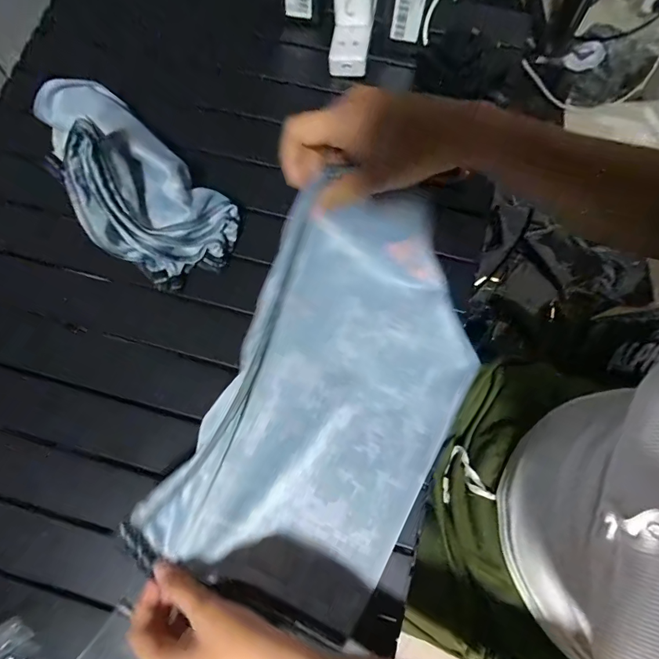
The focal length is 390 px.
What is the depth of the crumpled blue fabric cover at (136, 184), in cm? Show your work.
Opposite edges: (35, 94), (223, 267)
Physical size ≈ 24.2 cm
Apparent size = sqrt((223 - 35)^2 + (267 - 94)^2) = 255 px
Depth = focal length * physical size / apparent size = 390 * 24.2 / 255 = 37.0 cm
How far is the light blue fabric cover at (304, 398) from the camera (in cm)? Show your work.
Opposite edges: (413, 192), (228, 598)
Physical size ≈ 36.9 cm
Apparent size = sqrt((413 - 228)^2 + (598 - 192)^2) = 446 px
Depth = focal length * physical size / apparent size = 390 * 36.9 / 446 = 32.3 cm
